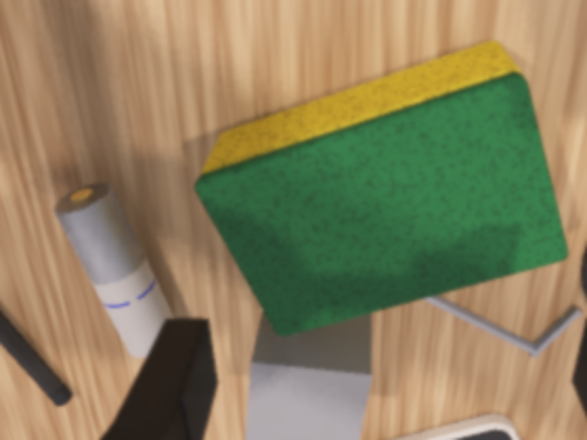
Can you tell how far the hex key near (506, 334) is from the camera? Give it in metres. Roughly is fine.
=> 0.25 m
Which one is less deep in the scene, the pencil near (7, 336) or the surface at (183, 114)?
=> the surface at (183, 114)
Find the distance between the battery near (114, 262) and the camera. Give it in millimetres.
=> 225 mm
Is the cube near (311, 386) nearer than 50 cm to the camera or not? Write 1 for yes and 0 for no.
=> 1
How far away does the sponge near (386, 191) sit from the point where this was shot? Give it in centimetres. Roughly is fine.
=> 17 cm
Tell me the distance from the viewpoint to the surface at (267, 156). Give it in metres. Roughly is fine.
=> 0.18 m
